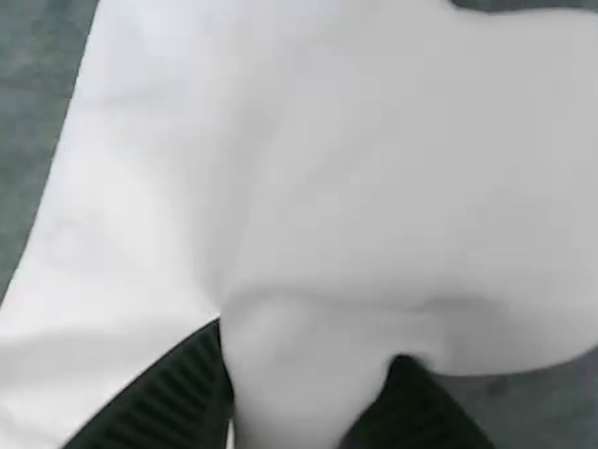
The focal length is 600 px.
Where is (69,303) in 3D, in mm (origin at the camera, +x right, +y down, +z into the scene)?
(-58, 20, 156)

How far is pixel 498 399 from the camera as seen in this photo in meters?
0.166

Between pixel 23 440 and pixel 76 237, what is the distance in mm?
56

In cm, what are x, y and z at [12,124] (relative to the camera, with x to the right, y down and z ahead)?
(-8.0, -2.8, 17.4)

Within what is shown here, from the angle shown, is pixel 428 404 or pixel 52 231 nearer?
pixel 428 404

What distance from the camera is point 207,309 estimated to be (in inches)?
5.65

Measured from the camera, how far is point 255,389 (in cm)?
11.4

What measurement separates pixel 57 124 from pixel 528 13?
129 millimetres

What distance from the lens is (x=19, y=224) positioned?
0.177 m

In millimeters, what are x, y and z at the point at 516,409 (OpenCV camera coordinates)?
(61, 52, 166)

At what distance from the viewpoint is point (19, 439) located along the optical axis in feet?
0.529

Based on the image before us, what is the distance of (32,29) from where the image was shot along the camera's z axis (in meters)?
0.170

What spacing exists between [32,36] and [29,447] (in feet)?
0.362

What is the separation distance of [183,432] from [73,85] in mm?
113

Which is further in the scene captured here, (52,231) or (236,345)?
(52,231)

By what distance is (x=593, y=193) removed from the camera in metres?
0.143

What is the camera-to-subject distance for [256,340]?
0.119 meters

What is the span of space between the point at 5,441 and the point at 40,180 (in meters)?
0.071

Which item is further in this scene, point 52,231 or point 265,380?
point 52,231

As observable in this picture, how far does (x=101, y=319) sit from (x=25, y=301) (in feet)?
0.074

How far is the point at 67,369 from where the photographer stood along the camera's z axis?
0.514 feet
